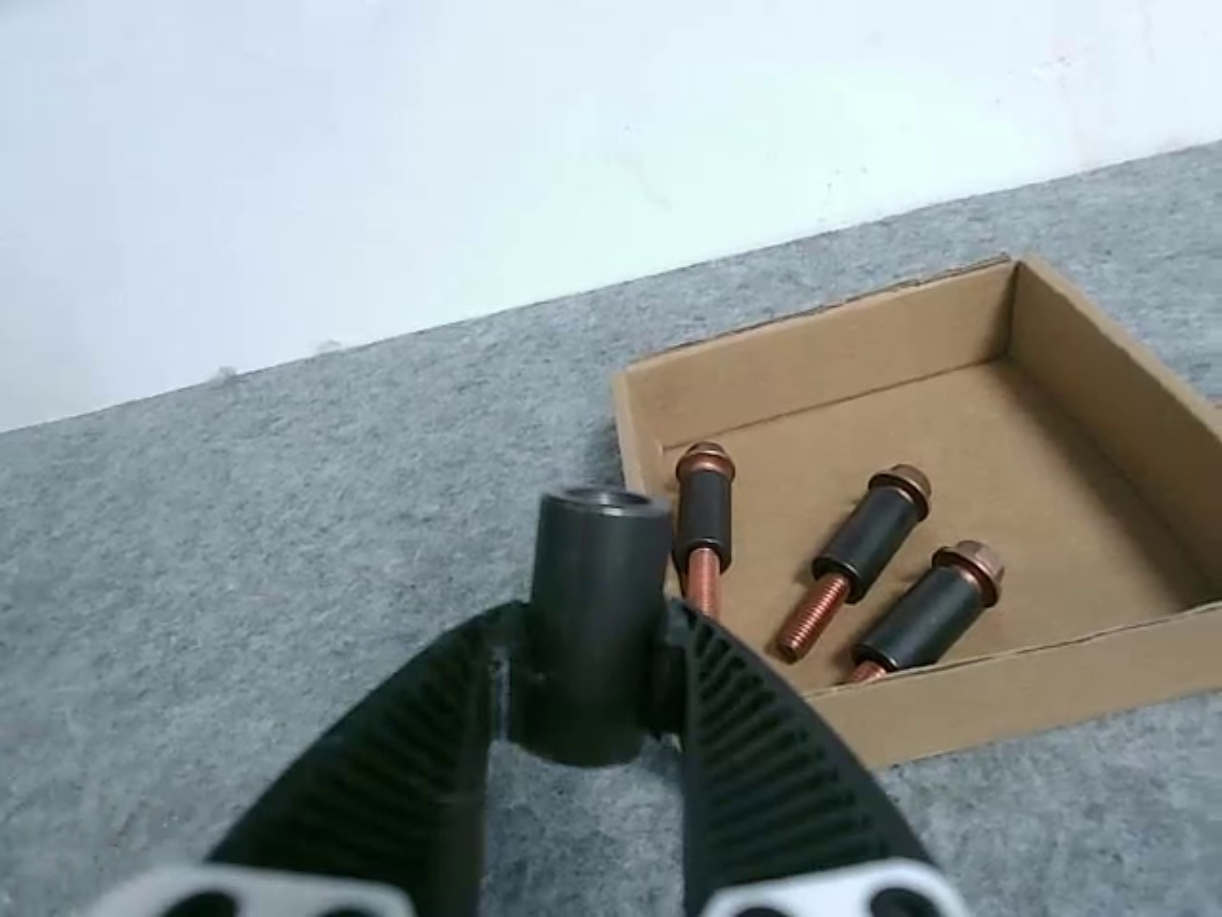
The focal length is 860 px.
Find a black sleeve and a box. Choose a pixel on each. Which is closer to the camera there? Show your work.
Black sleeve: pixel (596, 574), depth: about 12.2 cm
Box: pixel (1127, 411), depth: about 25.4 cm
Compare the depths: 12.2 < 25.4
Closer to the camera: black sleeve
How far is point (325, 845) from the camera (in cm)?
7.7
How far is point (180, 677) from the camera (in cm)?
29.9
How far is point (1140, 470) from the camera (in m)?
0.25
